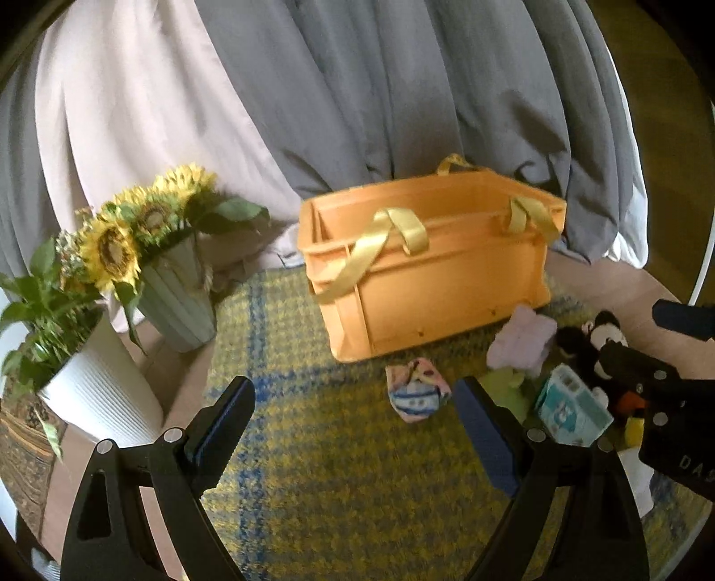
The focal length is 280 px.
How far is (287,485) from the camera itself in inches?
7.59

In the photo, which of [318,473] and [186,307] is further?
[186,307]

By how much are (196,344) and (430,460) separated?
0.371 metres

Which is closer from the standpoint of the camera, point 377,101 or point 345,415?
point 345,415

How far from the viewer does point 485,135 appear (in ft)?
1.286

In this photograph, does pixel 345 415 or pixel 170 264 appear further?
pixel 170 264

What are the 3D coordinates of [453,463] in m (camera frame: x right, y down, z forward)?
(0.080, 0.129, 0.185)

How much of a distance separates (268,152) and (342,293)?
374 mm

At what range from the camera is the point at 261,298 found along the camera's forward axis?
0.416m

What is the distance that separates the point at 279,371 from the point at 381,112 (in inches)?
16.46

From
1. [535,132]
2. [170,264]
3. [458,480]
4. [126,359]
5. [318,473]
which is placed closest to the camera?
[458,480]

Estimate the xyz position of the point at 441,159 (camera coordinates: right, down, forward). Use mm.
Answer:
(146, -241, 398)

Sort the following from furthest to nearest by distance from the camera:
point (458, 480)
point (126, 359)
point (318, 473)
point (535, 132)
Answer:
point (535, 132), point (126, 359), point (318, 473), point (458, 480)

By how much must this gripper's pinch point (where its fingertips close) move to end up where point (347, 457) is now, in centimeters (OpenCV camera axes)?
(-0.6, 9.6, 7.9)

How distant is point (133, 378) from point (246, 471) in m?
0.176

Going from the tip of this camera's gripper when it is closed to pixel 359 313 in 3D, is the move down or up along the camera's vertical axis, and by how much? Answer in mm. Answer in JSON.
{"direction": "up", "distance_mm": 25}

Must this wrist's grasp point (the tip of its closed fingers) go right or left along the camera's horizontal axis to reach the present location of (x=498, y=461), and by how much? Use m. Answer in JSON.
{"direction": "right", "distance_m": 0.044}

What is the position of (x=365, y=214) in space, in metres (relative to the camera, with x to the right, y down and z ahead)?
(0.016, -0.127, 0.377)

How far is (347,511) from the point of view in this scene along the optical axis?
16.8 cm

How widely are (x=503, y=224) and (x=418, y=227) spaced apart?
90mm

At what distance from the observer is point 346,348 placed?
29.0 cm

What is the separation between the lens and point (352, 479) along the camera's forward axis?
0.191 meters

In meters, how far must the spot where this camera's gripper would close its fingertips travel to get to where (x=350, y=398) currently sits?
0.143

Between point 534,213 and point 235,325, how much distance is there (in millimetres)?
417

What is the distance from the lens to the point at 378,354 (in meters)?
0.289

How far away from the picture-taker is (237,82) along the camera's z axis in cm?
32.3

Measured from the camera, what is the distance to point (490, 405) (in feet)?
0.270
